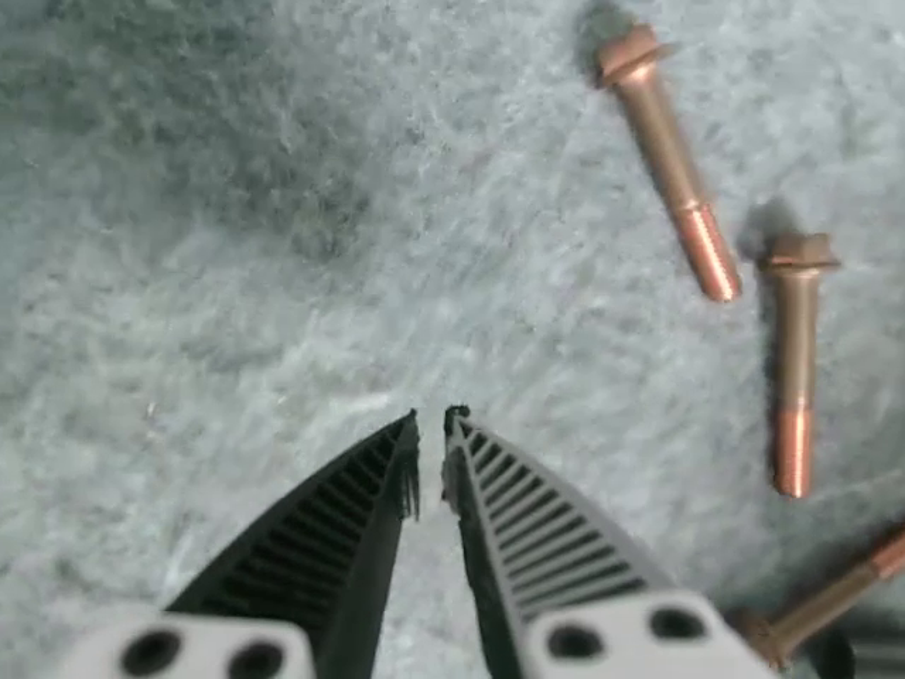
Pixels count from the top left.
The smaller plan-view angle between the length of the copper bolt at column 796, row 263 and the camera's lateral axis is 81 degrees.
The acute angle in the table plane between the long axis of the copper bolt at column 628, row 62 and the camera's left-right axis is 59 degrees.
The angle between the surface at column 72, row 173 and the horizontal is 0 degrees.
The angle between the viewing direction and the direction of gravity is 10 degrees.
